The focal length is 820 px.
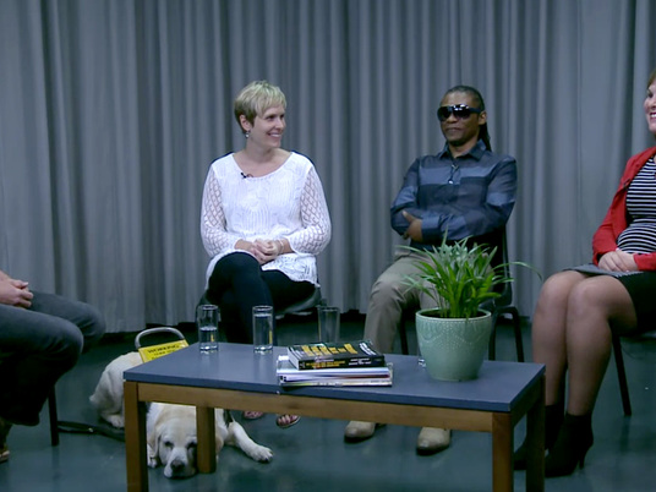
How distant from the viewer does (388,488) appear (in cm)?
221

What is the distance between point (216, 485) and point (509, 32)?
9.72 feet

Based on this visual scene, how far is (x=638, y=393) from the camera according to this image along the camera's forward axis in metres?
3.12

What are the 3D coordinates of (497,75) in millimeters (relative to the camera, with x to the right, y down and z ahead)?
(894, -901, 4378)

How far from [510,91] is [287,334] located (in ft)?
5.62

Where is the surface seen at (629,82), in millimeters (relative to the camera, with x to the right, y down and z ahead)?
(1436, -778, 3969)

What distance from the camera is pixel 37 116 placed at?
12.3 ft

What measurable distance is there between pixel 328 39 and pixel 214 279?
2.18m

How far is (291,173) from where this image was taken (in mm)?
3017

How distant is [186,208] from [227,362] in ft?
8.17

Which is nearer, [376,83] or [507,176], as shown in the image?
[507,176]

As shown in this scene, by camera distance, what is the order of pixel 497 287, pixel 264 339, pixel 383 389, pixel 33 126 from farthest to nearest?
pixel 33 126 → pixel 497 287 → pixel 264 339 → pixel 383 389

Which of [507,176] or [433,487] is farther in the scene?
[507,176]

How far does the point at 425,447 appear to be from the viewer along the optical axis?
8.08ft

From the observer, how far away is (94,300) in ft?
13.5

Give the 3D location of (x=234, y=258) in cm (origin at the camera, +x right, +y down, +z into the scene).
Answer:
(-32, 4, 281)

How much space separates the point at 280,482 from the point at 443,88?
110 inches

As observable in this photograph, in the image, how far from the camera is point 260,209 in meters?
3.00

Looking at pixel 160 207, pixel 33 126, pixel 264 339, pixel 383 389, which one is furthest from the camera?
pixel 160 207

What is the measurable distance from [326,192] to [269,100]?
5.60 ft

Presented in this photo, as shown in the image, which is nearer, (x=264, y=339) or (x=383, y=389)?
(x=383, y=389)

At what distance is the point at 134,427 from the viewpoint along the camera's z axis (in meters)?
2.00

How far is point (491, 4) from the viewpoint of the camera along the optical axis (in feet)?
14.0
